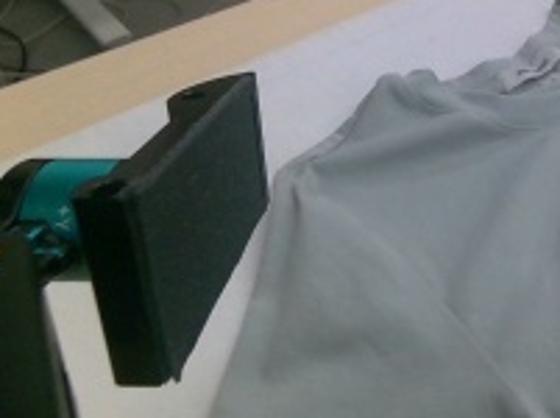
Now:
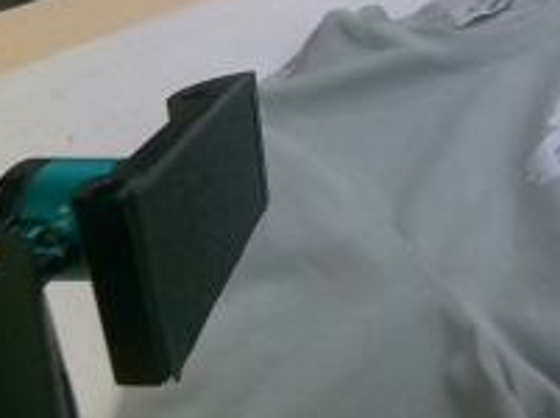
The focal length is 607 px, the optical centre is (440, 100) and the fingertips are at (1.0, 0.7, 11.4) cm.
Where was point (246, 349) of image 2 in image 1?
out of view
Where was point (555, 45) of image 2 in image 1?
out of view
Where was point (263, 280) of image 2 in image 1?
[319, 359]
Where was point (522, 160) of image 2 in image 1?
out of view
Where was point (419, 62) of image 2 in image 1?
[469, 129]
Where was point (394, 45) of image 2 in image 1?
[444, 111]
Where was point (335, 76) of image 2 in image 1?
[388, 143]
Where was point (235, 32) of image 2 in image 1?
[289, 92]
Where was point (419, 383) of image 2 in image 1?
out of view
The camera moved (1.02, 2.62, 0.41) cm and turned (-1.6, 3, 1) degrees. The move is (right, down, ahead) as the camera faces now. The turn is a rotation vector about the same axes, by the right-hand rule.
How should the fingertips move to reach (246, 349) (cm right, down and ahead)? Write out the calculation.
Match in image 1: out of view, so can't triangulate
Depth: about 20.9 cm
Right of the camera = (x - centre x) * depth / focal length = (246 - 440) * 20.9 / 607 = -6.7 cm
Down from the camera = (y - centre y) * depth / focal length = (349 - 100) * 20.9 / 607 = 8.6 cm
From the fingertips = (right, down, depth) - fingertips = (-6.7, 8.6, 20.9) - (1.0, 0.7, 11.4) = (-7.7, 7.9, 9.5) cm
Between the fingers? no
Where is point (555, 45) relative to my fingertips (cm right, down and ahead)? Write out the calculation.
Match in image 1: out of view, so can't triangulate
Depth: about 35.5 cm
Right of the camera = (x - centre x) * depth / focal length = (555 - 440) * 35.5 / 607 = 6.7 cm
Down from the camera = (y - centre y) * depth / focal length = (45 - 100) * 35.5 / 607 = -3.2 cm
From the fingertips = (right, down, depth) - fingertips = (6.7, -3.2, 35.5) - (1.0, 0.7, 11.4) = (5.7, -3.9, 24.1) cm
Between the fingers? no
